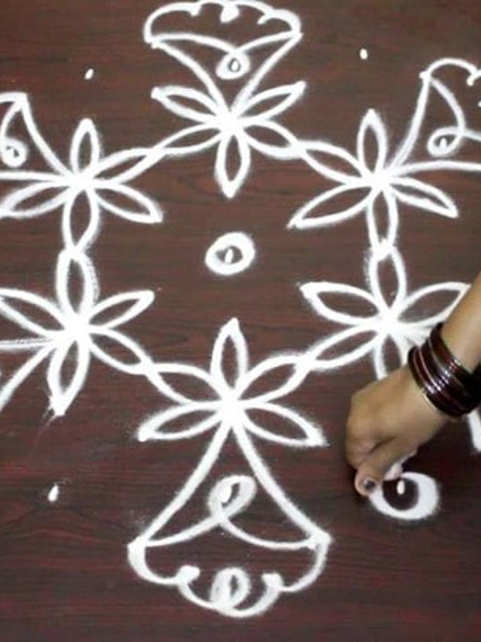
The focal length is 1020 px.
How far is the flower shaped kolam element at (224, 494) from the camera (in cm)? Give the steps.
Edges: (233, 317), (233, 618)
Physical size ≈ 23.2 cm
Apparent size = 618 − 317 = 301 px
Depth = focal length × physical size ÷ apparent size = 1020 × 23.2 ÷ 301 = 78.6 cm
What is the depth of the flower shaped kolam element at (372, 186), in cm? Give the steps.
Edges: (294, 213), (458, 213)
Physical size ≈ 14.9 cm
Apparent size = 458 − 294 = 164 px
Depth = focal length × physical size ÷ apparent size = 1020 × 14.9 ÷ 164 = 92.7 cm
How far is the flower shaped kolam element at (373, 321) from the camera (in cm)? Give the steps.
Edges: (465, 284), (377, 377)
Physical size ≈ 10.8 cm
Apparent size = √((465 − 377)² + (377 − 284)²) = 128 px
Depth = focal length × physical size ÷ apparent size = 1020 × 10.8 ÷ 128 = 86.1 cm
